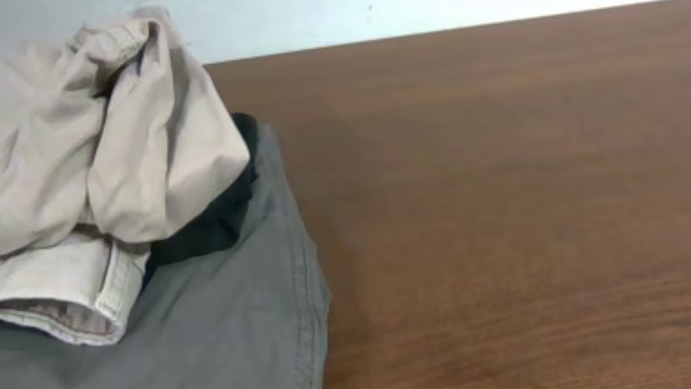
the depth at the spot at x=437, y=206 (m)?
About 0.387 metres.
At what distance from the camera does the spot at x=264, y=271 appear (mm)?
The spot at x=264, y=271 sits about 274 millimetres away.
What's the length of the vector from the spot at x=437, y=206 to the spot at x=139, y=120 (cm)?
Approximately 21.0 centimetres.
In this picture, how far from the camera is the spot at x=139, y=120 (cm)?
Close to 23.8 centimetres.
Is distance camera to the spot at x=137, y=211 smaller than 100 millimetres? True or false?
False.
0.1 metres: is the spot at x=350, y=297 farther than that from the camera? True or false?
True.
